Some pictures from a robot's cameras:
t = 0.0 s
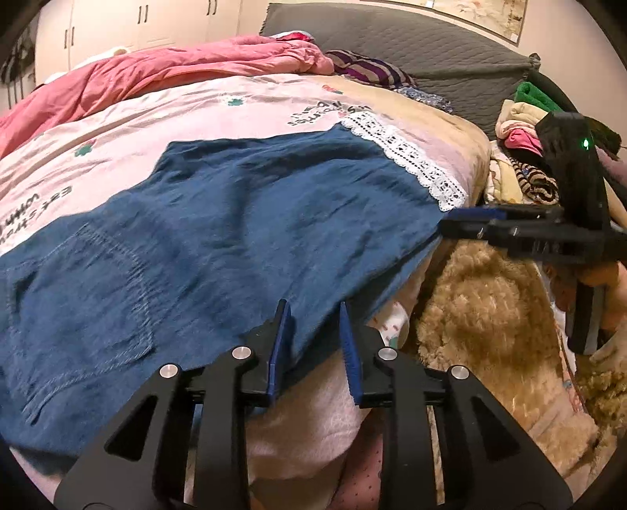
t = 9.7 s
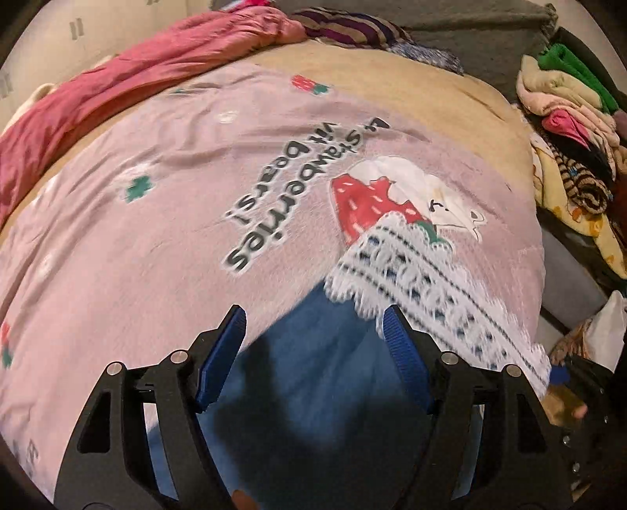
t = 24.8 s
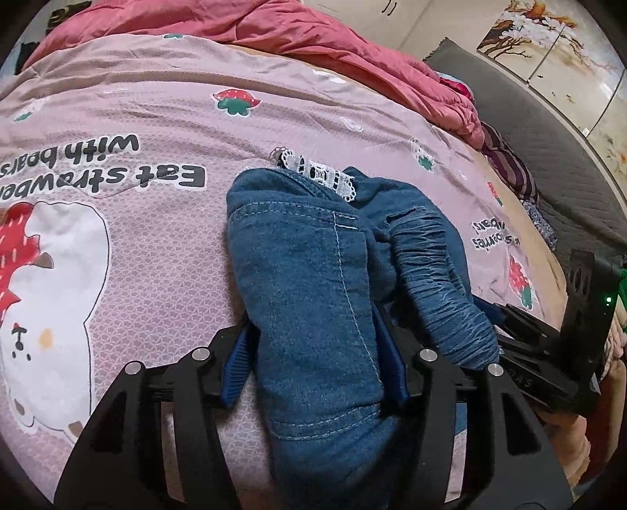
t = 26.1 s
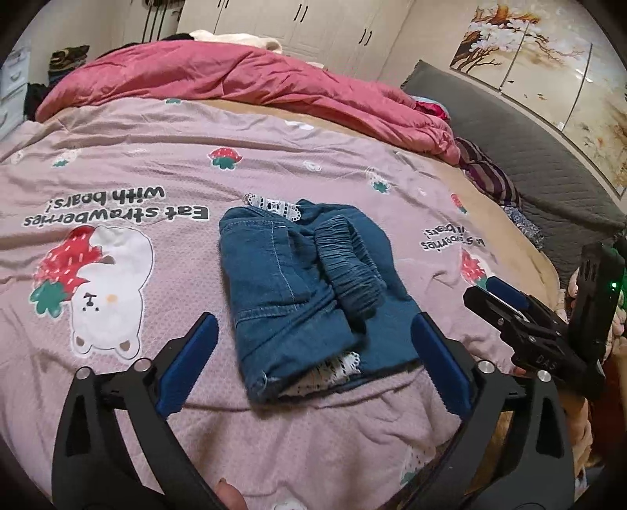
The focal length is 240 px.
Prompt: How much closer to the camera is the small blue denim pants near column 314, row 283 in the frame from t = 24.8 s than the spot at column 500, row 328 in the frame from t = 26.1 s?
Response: 3.3 cm

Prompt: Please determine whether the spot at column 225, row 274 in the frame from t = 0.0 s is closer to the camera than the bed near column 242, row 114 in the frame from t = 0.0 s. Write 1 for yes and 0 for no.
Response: 1

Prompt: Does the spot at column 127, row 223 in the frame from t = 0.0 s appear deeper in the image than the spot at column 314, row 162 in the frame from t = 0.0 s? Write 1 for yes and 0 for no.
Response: 0

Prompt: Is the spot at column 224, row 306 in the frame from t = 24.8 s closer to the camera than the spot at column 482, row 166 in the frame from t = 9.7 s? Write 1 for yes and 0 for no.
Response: 1

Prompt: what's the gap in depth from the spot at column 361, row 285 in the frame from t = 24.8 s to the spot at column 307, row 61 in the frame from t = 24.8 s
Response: 41.7 cm

